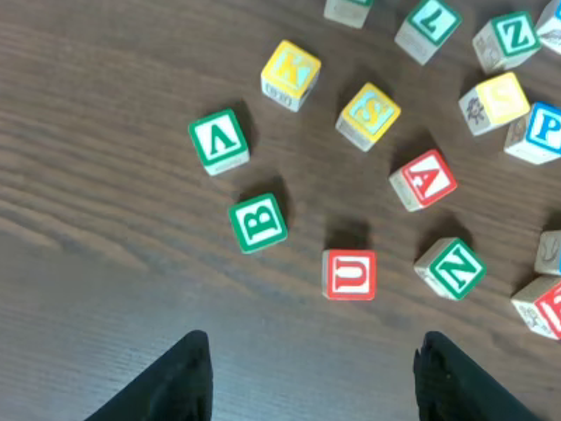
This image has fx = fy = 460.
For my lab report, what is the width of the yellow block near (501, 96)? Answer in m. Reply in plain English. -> About 0.028 m, judging by the image.
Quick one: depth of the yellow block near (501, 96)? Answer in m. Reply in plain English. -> That's 0.308 m.
